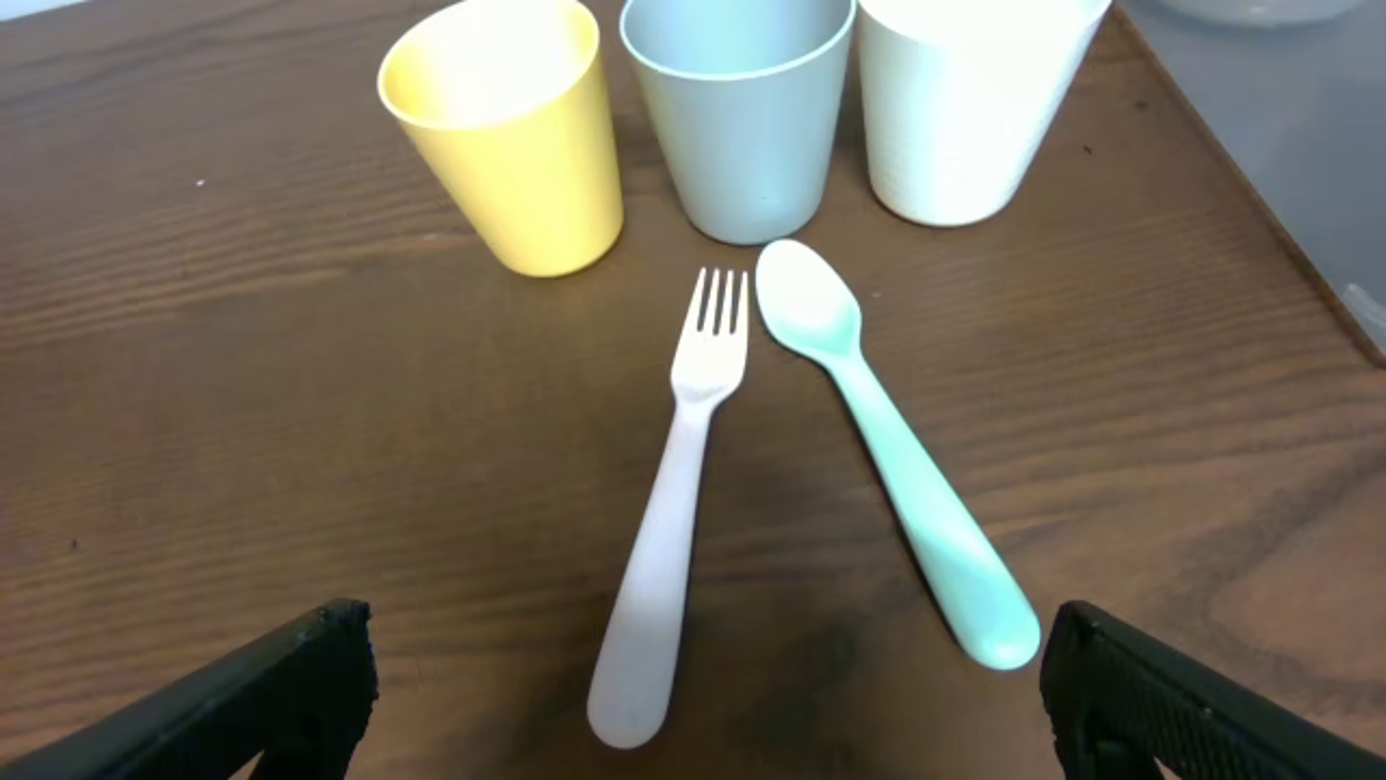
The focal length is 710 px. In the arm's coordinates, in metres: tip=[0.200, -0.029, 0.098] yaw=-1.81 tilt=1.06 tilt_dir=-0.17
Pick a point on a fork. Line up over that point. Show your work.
Fork: pixel (633, 679)
Going straight down, the gripper lands at: (746, 749)
Offset right in the picture ≈ -0.030 m
Offset up in the picture ≈ 0.017 m
Picture right, in the arm's axes = (cos(yaw), sin(yaw)) = (cos(-1.81), sin(-1.81)) = (-0.237, -0.972)
Picture up, in the arm's axes = (-sin(yaw), cos(yaw)) = (0.972, -0.237)
Move = offset right * picture right + offset up * picture up = -0.030 * (-0.237, -0.972) + 0.017 * (0.972, -0.237) = (0.024, 0.025) m
New position = tip + move = (0.200, -0.029) + (0.024, 0.025) = (0.224, -0.004) m
Length of the move = sqrt(0.024^2 + 0.025^2) = 0.035 m
Lined up before the move (within 0.02 m)? 0.035 >= 0.02, so no
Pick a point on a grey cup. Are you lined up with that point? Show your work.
Grey cup: pixel (733, 55)
Going straight down, the gripper lands at: (746, 749)
Offset right in the picture ≈ 0.005 m
Offset up in the picture ≈ 0.236 m
Picture right, in the arm's axes = (cos(yaw), sin(yaw)) = (cos(-1.81), sin(-1.81)) = (-0.237, -0.972)
Picture up, in the arm's axes = (-sin(yaw), cos(yaw)) = (0.972, -0.237)
Move = offset right * picture right + offset up * picture up = 0.005 * (-0.237, -0.972) + 0.236 * (0.972, -0.237) = (0.228, -0.061) m
New position = tip + move = (0.200, -0.029) + (0.228, -0.061) = (0.428, -0.090) m
Length of the move = sqrt(0.228^2 + (-0.061)^2) = 0.236 m
Lined up (within 0.02 m)? 0.236 >= 0.02, so no
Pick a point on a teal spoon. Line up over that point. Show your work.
Teal spoon: pixel (811, 310)
Going straight down, the gripper lands at: (746, 749)
Offset right in the picture ≈ 0.028 m
Offset up in the picture ≈ 0.141 m
Picture right, in the arm's axes = (cos(yaw), sin(yaw)) = (cos(-1.81), sin(-1.81)) = (-0.237, -0.972)
Picture up, in the arm's axes = (-sin(yaw), cos(yaw)) = (0.972, -0.237)
Move = offset right * picture right + offset up * picture up = 0.028 * (-0.237, -0.972) + 0.141 * (0.972, -0.237) = (0.130, -0.061) m
New position = tip + move = (0.200, -0.029) + (0.130, -0.061) = (0.330, -0.090) m
Length of the move = sqrt(0.130^2 + (-0.061)^2) = 0.144 m
Lined up before the move (within 0.02 m)? 0.144 >= 0.02, so no
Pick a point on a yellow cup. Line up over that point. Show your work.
Yellow cup: pixel (492, 83)
Going straight down, the gripper lands at: (746, 749)
Offset right in the picture ≈ -0.086 m
Offset up in the picture ≈ 0.221 m
Picture right, in the arm's axes = (cos(yaw), sin(yaw)) = (cos(-1.81), sin(-1.81)) = (-0.237, -0.972)
Picture up, in the arm's axes = (-sin(yaw), cos(yaw)) = (0.972, -0.237)
Move = offset right * picture right + offset up * picture up = -0.086 * (-0.237, -0.972) + 0.221 * (0.972, -0.237) = (0.235, 0.031) m
New position = tip + move = (0.200, -0.029) + (0.235, 0.031) = (0.435, 0.002) m
Length of the move = sqrt(0.235^2 + 0.031^2) = 0.237 m
Lined up before the move (within 0.02 m)? 0.237 >= 0.02, so no
